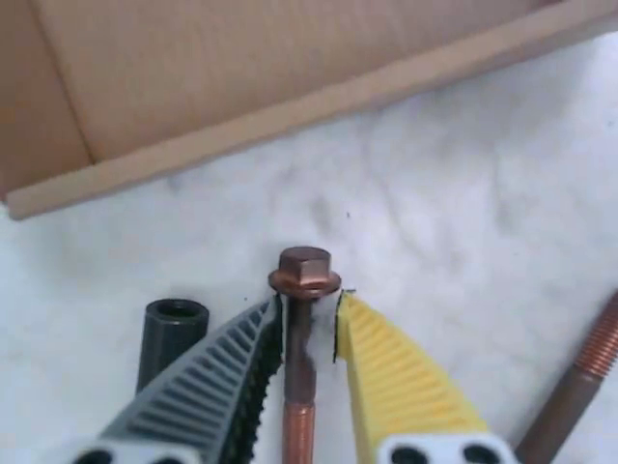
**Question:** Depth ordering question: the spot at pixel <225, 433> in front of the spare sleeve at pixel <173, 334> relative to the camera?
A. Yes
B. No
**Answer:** A

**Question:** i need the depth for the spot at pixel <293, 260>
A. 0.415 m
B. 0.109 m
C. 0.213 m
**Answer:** B

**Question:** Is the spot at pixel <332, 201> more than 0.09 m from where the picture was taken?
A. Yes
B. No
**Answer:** A

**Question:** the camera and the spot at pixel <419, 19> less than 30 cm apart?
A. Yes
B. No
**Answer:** A

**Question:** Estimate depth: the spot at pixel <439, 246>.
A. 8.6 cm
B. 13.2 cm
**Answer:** B

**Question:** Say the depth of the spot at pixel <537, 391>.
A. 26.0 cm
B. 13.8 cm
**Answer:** B

